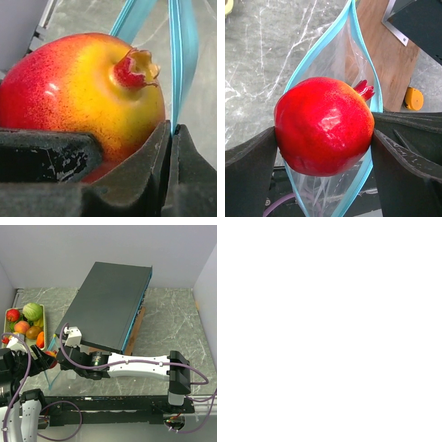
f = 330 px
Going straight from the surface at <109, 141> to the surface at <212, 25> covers 26.3 centimeters.
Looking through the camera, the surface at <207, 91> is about 34.5 centimeters away.
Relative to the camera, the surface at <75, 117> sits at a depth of 13.1 centimeters.
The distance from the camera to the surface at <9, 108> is 14.5 centimeters.
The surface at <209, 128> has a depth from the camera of 34.2 centimeters.
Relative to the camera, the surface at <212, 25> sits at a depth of 34.4 centimeters.
